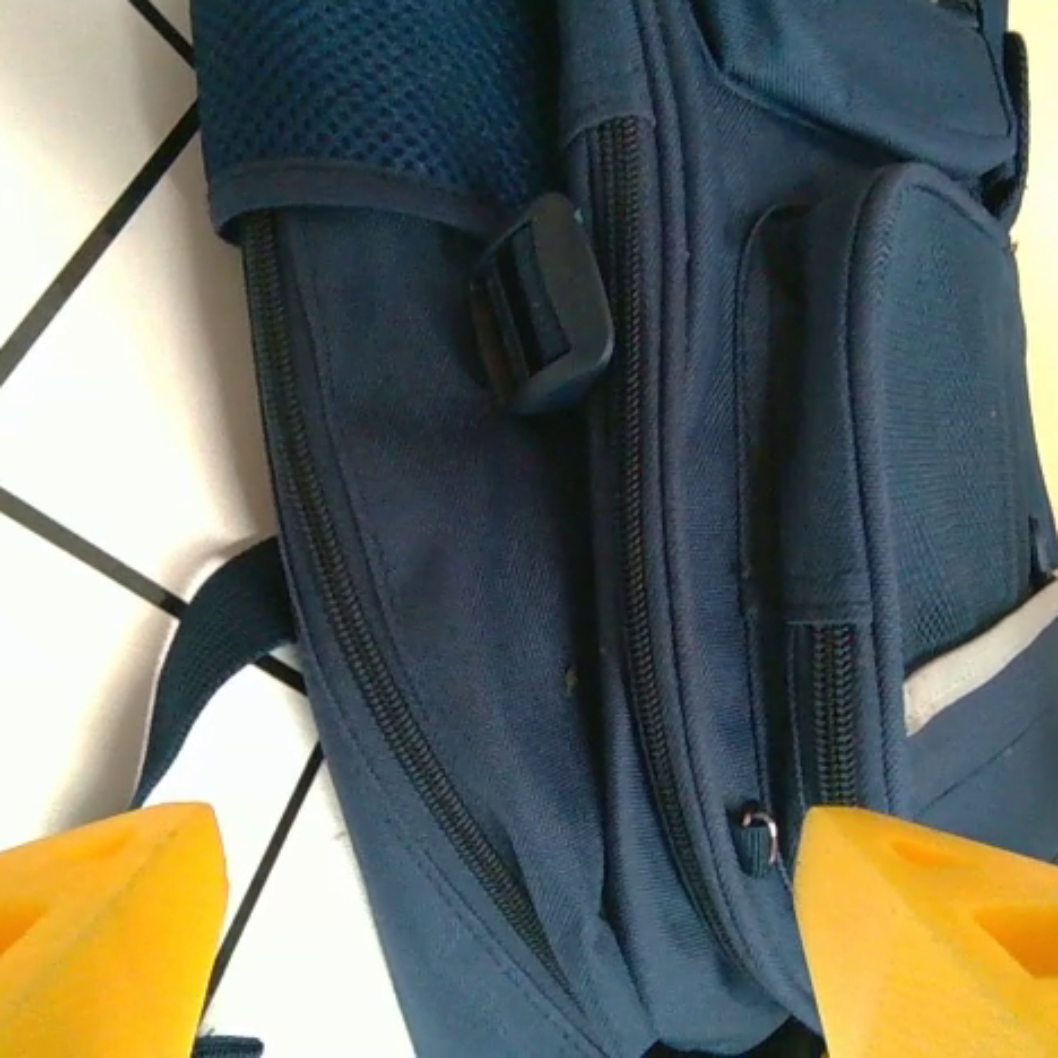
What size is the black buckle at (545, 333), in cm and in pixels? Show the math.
True size ~ 3.3 cm
Edge pixels: (512, 224), (567, 404)
Apparent size = sqrt((567 - 512)**2 + (404 - 224)**2) = 188 px
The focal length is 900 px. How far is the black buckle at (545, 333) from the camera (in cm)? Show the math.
Distance from the camera = focal length * true size / apparent size = 900 * 3.3 / 188 = 15.8 cm
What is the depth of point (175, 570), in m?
0.182
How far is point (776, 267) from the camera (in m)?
0.164
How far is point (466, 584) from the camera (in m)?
0.164
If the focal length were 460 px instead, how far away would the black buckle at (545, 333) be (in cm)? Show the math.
Distance from the camera = focal length * true size / apparent size = 460 * 3.3 / 188 = 8.1 cm
